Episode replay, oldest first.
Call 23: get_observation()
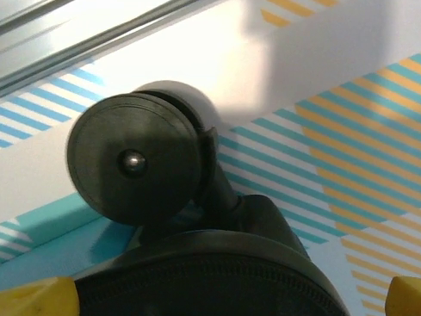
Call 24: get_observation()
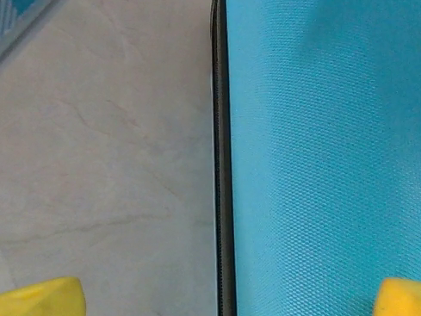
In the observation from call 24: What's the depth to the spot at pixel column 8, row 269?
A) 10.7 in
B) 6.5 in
A

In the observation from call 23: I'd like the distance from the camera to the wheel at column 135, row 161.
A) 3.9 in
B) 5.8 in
B

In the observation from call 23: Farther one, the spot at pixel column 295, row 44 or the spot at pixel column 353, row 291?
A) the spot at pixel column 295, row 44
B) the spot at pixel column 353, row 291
B

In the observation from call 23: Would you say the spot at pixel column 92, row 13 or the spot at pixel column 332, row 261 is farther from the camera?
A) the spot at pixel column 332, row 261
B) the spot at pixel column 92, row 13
A

